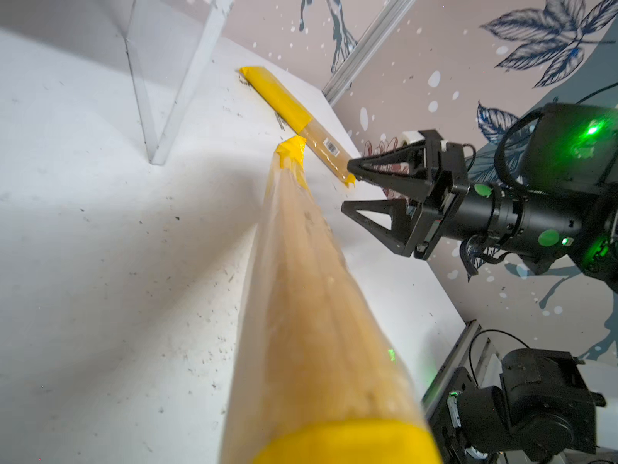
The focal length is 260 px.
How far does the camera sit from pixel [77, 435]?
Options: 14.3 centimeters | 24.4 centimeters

14.3 centimeters

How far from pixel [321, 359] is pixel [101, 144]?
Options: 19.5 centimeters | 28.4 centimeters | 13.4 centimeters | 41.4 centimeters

28.4 centimeters

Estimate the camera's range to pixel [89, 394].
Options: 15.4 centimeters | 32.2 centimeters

15.4 centimeters

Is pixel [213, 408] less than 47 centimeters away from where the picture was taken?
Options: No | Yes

Yes

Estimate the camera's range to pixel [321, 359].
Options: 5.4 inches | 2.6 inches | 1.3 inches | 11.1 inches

2.6 inches

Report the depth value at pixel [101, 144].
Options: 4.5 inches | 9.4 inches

9.4 inches

